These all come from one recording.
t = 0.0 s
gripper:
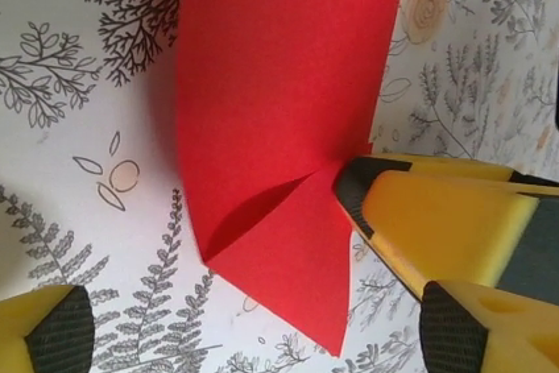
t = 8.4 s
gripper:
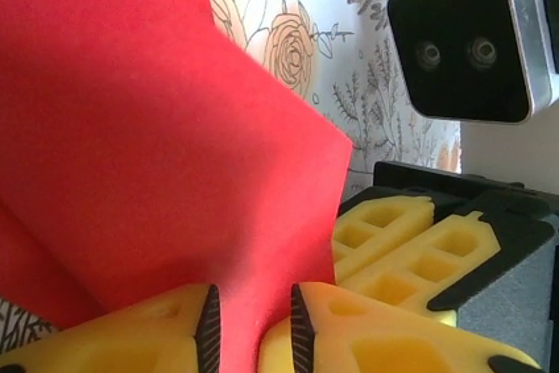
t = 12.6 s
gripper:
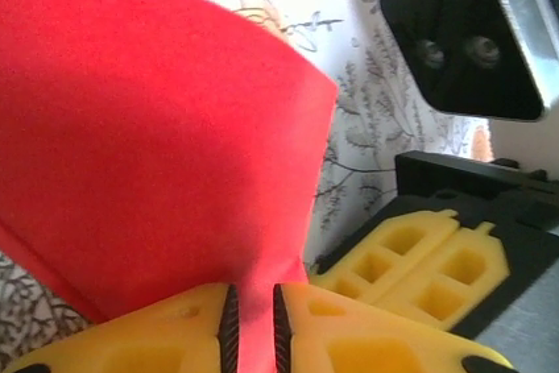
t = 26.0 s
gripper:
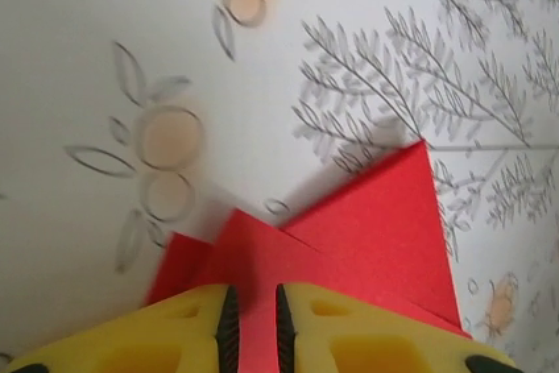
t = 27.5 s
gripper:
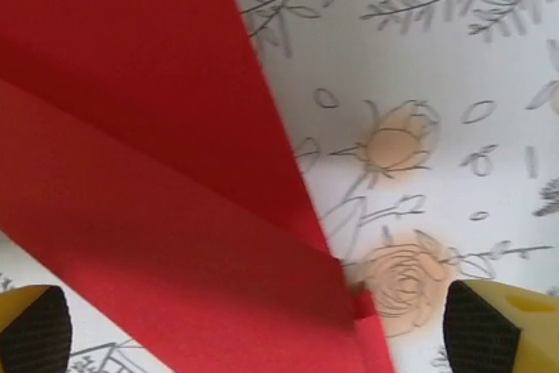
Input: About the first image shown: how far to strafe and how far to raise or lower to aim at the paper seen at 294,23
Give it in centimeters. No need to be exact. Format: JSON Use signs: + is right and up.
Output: {"right_cm": 1, "up_cm": 4}
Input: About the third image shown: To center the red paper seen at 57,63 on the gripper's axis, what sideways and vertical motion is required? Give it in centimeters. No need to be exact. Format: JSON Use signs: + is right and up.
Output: {"right_cm": -3, "up_cm": 5}
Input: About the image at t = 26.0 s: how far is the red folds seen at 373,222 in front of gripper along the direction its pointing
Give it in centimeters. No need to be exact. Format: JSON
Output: {"result_cm": 3}
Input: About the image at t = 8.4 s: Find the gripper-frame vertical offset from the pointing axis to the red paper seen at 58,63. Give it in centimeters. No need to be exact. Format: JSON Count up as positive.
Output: {"up_cm": 5}
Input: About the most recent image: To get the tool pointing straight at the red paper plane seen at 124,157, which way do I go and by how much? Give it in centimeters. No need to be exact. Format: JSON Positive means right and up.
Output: {"right_cm": -3, "up_cm": 2}
